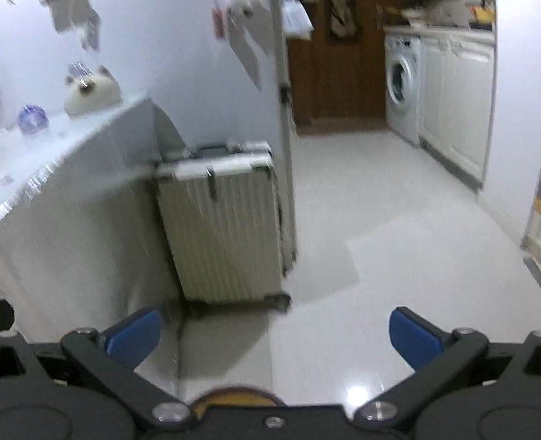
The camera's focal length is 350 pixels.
> Depth-wise, the spot at (477, 67) or the spot at (195, 228): which comes first? Reply in plain English.
Going with the spot at (195, 228).
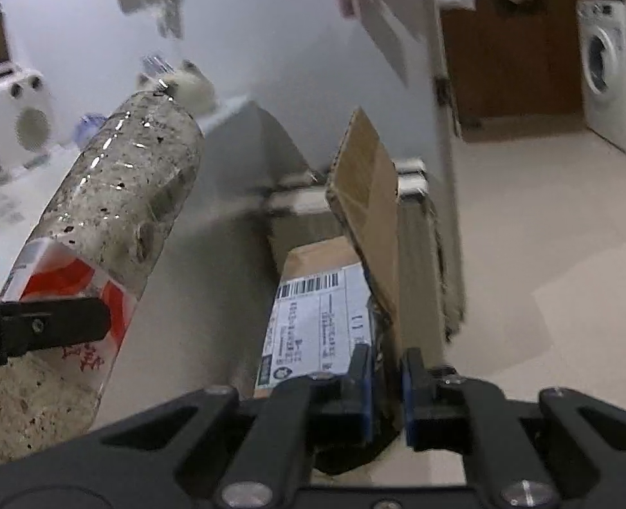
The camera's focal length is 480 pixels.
> Depth-wise, the spot at (461, 404) or the spot at (70, 508): which comes first? Reply in plain English.
Going with the spot at (70, 508).
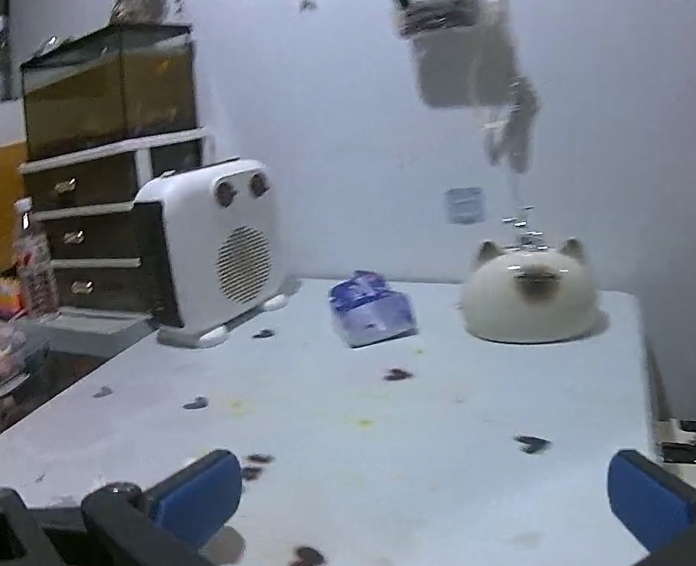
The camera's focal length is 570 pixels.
> Depth-wise, the spot at (517, 71) or the spot at (267, 441): which comes first? Reply in plain English.
Going with the spot at (267, 441).
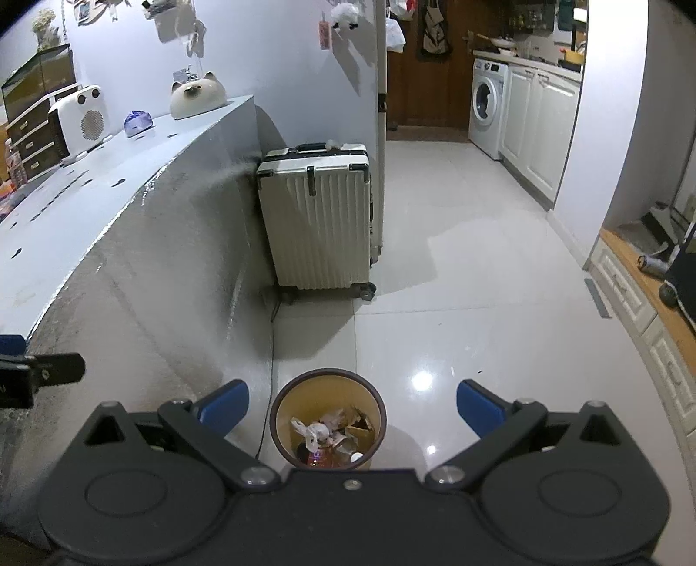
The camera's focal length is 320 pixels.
> Depth-wise, the spot at (331, 285) or the spot at (464, 222): which comes first? Reply in plain English.
Going with the spot at (331, 285).
